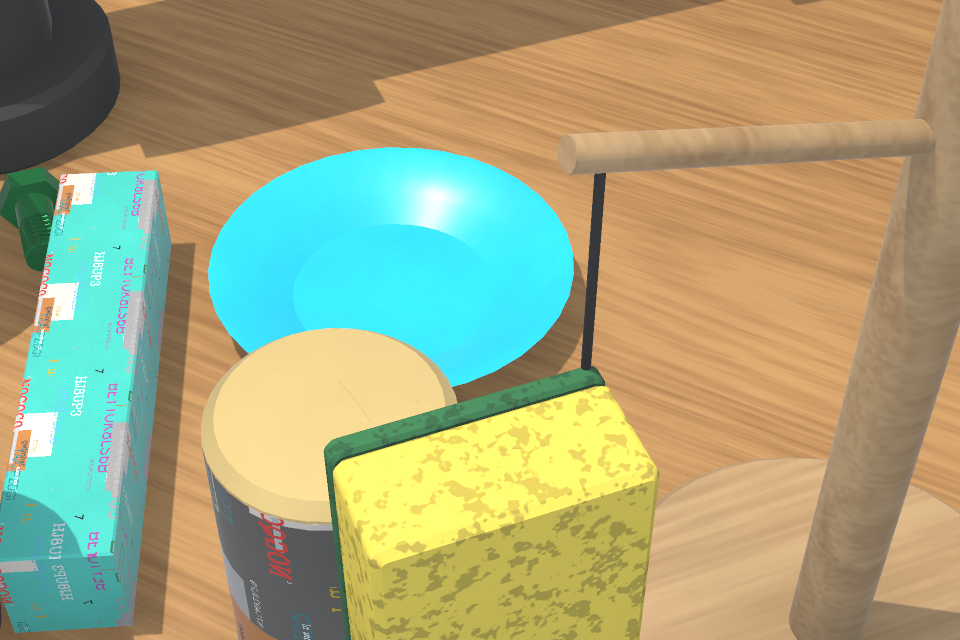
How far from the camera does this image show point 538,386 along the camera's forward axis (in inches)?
14.23

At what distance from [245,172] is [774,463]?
0.907 ft

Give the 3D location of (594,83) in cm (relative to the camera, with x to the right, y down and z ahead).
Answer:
(5.5, -11.3, 73.5)

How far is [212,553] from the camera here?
53.8 centimetres

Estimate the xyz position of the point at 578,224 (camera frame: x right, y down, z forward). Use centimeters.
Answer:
(4.2, -4.1, 66.3)

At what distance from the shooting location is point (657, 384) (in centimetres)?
59.6

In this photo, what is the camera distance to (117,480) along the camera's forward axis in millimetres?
509

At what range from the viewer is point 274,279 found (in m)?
0.626

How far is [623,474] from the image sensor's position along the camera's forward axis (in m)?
0.343

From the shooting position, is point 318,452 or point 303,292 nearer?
point 318,452

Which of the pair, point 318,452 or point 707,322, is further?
point 707,322

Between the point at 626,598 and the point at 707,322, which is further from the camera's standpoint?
the point at 707,322

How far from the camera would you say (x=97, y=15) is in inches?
28.05

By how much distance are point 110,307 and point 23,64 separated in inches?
6.77

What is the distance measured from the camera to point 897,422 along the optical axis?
0.414 m

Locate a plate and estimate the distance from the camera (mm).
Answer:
[396,258], 641 mm

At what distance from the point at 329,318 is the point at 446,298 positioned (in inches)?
1.89

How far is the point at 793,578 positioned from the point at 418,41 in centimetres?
35.8
